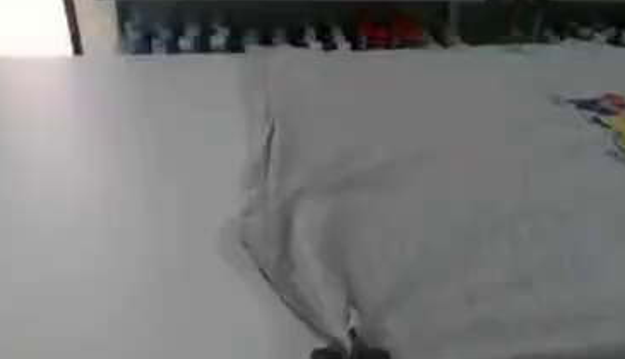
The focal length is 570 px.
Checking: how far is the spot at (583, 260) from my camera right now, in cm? 28.7
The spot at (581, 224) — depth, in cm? 31.7
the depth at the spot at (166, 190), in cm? 34.1
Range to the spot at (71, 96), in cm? 47.1
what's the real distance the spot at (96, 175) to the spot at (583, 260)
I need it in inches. 11.3
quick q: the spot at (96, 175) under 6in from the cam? no
